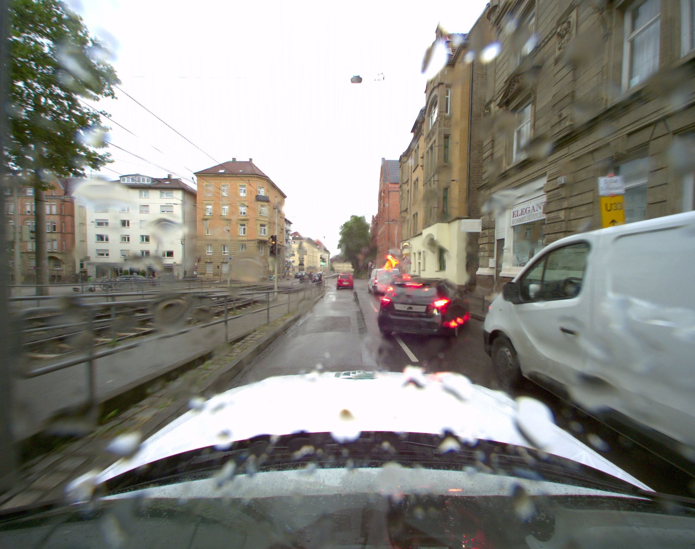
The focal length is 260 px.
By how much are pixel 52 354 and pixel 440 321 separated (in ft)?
26.4

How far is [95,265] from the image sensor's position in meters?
48.3

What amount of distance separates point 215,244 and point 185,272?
335 inches

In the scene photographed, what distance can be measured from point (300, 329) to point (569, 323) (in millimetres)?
5944

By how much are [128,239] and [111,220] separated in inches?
183

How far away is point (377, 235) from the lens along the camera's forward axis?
258 ft

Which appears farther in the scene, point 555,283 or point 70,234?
point 70,234

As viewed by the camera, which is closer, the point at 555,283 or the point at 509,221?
the point at 555,283

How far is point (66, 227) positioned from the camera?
4823 centimetres

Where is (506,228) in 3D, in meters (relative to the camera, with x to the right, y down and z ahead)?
(6.61, -1.88, 11.12)

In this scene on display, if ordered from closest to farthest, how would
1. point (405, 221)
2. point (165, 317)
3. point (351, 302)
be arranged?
point (165, 317)
point (351, 302)
point (405, 221)

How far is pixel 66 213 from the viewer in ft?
158

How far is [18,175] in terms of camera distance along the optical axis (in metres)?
1.61

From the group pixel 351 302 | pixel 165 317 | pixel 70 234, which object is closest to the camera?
pixel 165 317

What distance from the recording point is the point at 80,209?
50.1 m

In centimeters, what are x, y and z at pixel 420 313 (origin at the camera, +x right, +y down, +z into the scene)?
(146, 85, 557)

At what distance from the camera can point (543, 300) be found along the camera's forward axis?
9.17ft

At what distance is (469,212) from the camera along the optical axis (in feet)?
53.0

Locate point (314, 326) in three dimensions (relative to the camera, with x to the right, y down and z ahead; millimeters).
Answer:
(-1076, 1519, 7423)

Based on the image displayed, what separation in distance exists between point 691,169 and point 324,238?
80.9 ft

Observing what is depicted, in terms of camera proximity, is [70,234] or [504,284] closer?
[504,284]

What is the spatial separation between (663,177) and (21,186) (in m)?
9.67

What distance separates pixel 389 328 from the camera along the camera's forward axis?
592 centimetres
